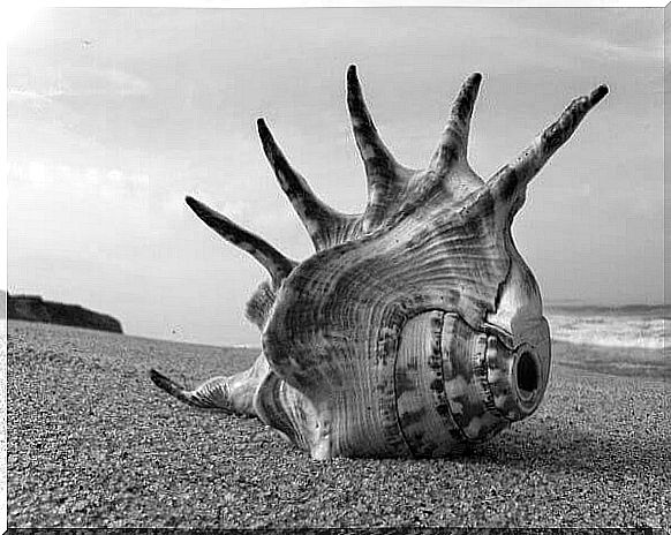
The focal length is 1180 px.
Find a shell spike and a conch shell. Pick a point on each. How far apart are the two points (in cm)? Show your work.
Shell spike: pixel (372, 156), depth ≈ 34.4 cm
Conch shell: pixel (397, 301), depth ≈ 32.6 cm
Offset in the image plane ≈ 4.2 cm
Depth offset = 34.4 - 32.6 = 1.8 cm
Distance = √(offset in the image plane² + depth offset²) = √(4.2² + 1.8²) = 4.6 cm
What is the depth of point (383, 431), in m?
0.323
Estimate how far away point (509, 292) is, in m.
0.323
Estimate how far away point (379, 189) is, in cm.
34.2
